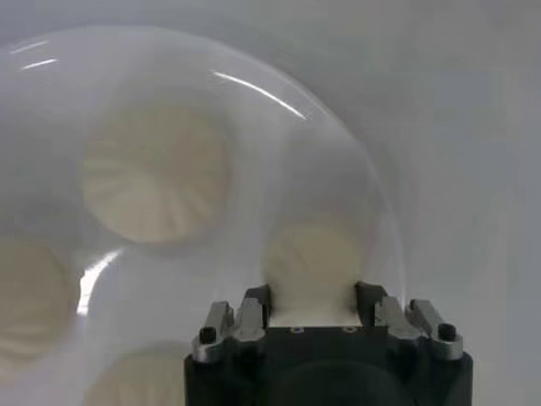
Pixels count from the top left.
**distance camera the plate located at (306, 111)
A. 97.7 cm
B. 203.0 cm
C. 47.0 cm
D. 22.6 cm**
D

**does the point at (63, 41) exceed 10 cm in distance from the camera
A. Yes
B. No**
A

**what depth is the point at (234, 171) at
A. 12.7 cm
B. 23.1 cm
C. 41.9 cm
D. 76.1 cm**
B

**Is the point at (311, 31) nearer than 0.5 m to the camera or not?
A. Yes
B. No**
A

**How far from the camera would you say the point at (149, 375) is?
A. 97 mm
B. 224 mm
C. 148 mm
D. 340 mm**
B

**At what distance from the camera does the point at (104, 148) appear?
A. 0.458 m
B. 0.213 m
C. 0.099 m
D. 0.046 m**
B

